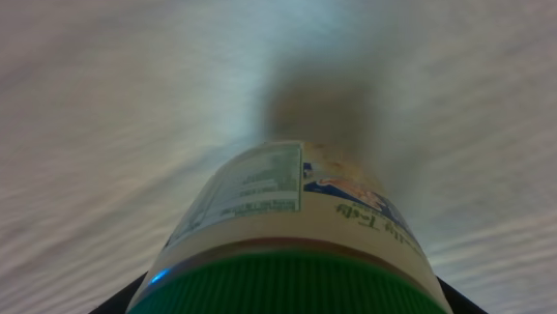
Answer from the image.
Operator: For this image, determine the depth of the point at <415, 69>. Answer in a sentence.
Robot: From the viewpoint of this photo, the point at <415, 69> is 7.7 in away.
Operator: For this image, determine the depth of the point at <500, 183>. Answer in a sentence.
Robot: From the viewpoint of this photo, the point at <500, 183> is 8.1 in away.
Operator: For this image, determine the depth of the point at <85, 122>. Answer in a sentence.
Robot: From the viewpoint of this photo, the point at <85, 122> is 9.0 in away.
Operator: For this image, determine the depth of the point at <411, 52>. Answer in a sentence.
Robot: From the viewpoint of this photo, the point at <411, 52> is 7.7 in away.
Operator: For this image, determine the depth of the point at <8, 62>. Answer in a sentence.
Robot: From the viewpoint of this photo, the point at <8, 62> is 8.8 in away.
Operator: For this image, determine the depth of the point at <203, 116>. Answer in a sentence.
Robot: From the viewpoint of this photo, the point at <203, 116> is 8.6 in away.
